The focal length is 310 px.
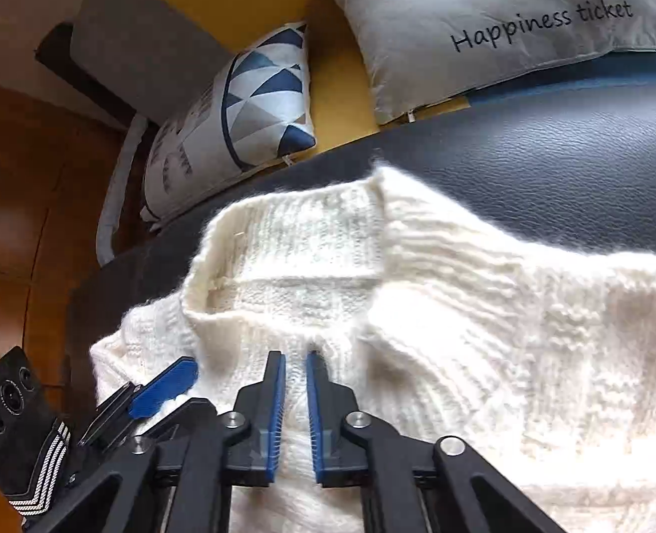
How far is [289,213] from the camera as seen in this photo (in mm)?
140

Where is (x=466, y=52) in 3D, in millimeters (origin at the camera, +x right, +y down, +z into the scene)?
(165, -244, 262)

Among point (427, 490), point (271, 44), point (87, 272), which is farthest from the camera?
point (87, 272)

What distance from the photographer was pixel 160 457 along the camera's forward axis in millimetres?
56

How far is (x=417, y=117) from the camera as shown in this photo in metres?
0.346

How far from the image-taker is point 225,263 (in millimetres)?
147

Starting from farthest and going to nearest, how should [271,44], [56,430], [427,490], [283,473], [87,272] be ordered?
[87,272], [271,44], [56,430], [283,473], [427,490]

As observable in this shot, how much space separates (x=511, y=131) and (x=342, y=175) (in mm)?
86

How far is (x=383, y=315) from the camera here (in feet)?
0.292

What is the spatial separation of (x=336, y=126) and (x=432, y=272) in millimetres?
384

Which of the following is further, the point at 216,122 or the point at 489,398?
the point at 216,122

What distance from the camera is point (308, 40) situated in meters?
0.475

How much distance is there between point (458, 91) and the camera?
0.304 metres

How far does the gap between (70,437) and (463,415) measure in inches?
9.45

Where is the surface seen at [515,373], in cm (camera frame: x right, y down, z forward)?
(5.3, 2.9, 7.0)

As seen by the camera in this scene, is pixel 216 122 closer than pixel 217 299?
No

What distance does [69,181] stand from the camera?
0.912m

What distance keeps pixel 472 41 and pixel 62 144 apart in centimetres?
147.2

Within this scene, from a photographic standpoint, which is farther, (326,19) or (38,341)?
(38,341)

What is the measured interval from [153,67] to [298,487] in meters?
0.850

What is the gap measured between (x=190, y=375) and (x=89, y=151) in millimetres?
1402

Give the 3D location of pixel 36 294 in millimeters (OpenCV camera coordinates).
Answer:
(-1089, 97, 759)

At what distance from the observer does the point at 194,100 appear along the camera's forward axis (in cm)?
54.1
